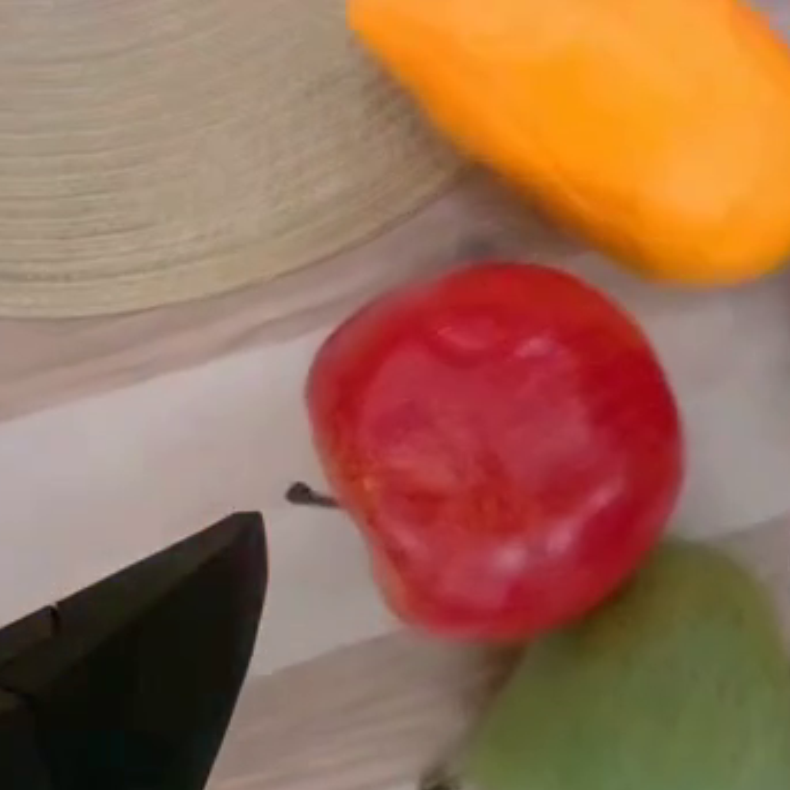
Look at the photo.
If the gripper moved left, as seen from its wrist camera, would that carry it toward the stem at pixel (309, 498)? yes
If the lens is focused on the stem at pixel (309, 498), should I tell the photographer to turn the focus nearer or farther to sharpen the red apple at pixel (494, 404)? nearer
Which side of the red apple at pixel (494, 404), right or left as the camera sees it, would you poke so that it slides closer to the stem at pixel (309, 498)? right
